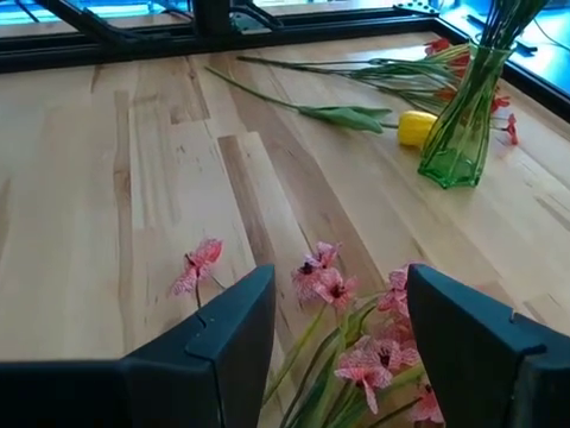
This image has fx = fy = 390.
To slide the green vase horizontally in the image until it touches the leaf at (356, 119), which way does the green vase move, left or right?
Left
If a cover slid in from the right edge of the image, would the green vase be hidden after or before the leaf?
Before
Gripper's trailing side when heading for the yellow flower at (417, 120), camera view: left or right?
Left
